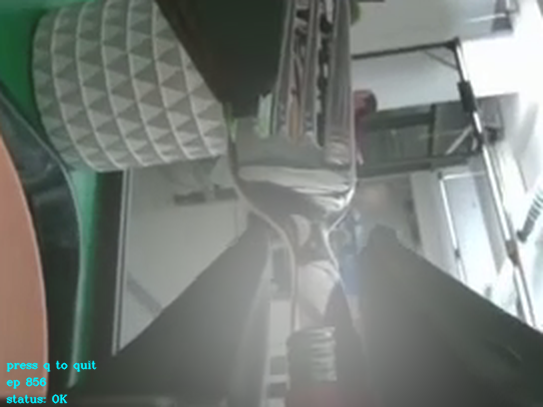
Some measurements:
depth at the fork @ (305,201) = 114 mm
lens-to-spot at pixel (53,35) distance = 427 mm
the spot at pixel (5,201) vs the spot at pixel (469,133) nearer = the spot at pixel (5,201)
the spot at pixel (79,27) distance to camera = 426 mm
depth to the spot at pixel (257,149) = 117 mm
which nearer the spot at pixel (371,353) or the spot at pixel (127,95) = the spot at pixel (371,353)
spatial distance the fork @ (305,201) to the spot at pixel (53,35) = 366 mm
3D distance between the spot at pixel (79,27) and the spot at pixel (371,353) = 386 mm
